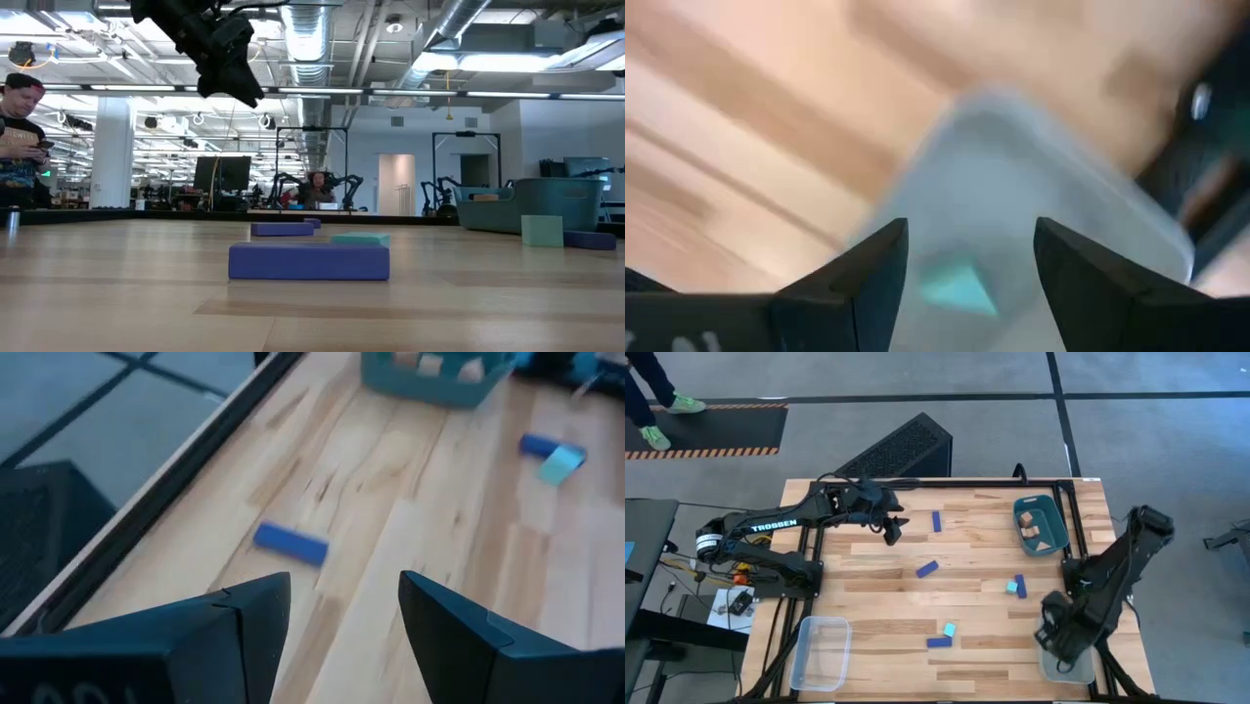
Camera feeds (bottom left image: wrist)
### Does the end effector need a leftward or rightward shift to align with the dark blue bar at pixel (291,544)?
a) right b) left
b

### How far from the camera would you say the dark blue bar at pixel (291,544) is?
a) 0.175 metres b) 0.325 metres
b

